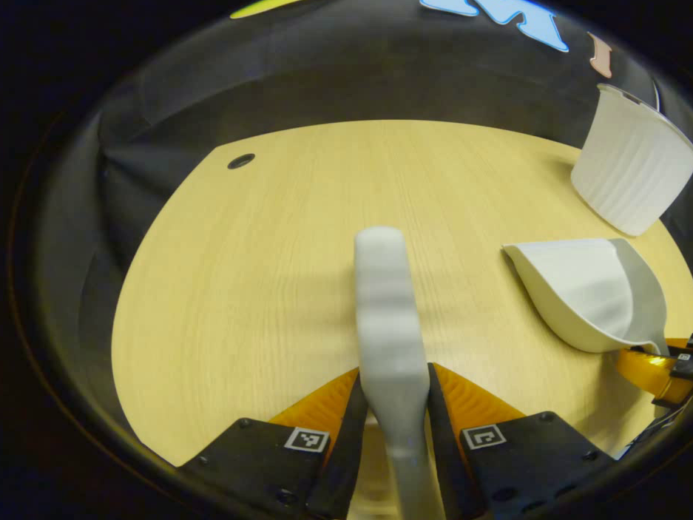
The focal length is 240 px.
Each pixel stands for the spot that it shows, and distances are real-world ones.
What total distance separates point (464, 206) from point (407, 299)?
0.651 ft

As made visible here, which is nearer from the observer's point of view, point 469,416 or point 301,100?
point 469,416

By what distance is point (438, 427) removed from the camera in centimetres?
6.9

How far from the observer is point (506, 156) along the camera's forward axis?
32.4 centimetres

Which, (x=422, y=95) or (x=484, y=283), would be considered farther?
(x=422, y=95)

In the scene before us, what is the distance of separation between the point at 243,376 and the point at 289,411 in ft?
0.397

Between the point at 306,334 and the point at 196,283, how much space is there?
0.170 meters

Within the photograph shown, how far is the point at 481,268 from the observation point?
8.16 inches

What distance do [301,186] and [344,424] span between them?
1.062 feet

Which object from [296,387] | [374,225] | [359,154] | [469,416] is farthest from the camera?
[359,154]

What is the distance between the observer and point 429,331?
0.181m

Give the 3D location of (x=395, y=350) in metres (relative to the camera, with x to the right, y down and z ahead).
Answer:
(0.024, 0.055, 0.114)

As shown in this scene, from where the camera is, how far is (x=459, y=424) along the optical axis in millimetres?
66

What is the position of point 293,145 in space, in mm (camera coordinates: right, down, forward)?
(-116, -256, 412)

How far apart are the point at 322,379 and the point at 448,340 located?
11.2 cm

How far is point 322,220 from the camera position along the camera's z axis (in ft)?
0.904

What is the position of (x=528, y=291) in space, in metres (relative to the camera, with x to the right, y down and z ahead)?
(0.175, 0.035, 0.176)

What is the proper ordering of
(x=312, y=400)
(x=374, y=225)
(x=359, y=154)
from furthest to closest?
(x=359, y=154)
(x=374, y=225)
(x=312, y=400)

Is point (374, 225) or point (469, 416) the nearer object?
point (469, 416)

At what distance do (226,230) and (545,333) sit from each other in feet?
1.317

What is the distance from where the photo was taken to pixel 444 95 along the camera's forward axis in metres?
0.346

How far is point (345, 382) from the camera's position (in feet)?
0.398

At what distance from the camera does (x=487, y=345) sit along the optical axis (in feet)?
0.530
